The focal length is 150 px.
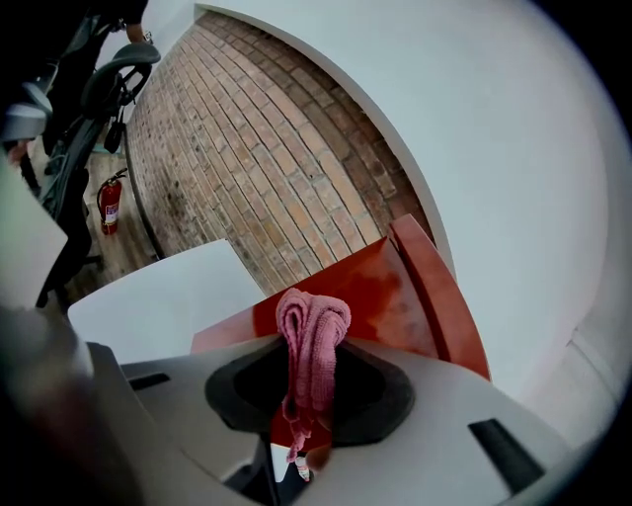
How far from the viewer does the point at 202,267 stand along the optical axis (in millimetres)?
441

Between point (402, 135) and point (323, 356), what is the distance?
0.408 metres

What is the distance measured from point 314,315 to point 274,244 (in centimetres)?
50.1

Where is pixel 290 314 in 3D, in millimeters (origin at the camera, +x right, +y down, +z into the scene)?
(-15, 37, 91)

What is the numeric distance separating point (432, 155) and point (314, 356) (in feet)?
1.368

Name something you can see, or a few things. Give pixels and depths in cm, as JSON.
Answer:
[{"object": "fire extinguisher box", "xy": [381, 294], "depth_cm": 12.4}, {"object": "pink cloth", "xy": [311, 324], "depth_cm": 8.4}]

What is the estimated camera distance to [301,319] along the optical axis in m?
0.087

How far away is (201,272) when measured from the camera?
430 millimetres

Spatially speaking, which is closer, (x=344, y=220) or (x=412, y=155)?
(x=412, y=155)

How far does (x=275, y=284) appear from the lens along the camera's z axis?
613mm

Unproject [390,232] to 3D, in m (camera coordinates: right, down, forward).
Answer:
(0.074, -0.024, 0.136)

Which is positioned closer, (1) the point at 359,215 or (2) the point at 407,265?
(2) the point at 407,265

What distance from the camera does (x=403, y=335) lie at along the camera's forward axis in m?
0.093

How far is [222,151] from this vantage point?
0.475 meters

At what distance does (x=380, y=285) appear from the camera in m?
0.128

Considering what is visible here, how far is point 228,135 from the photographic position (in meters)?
0.449

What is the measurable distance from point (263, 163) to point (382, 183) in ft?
1.342

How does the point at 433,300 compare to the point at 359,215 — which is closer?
the point at 433,300
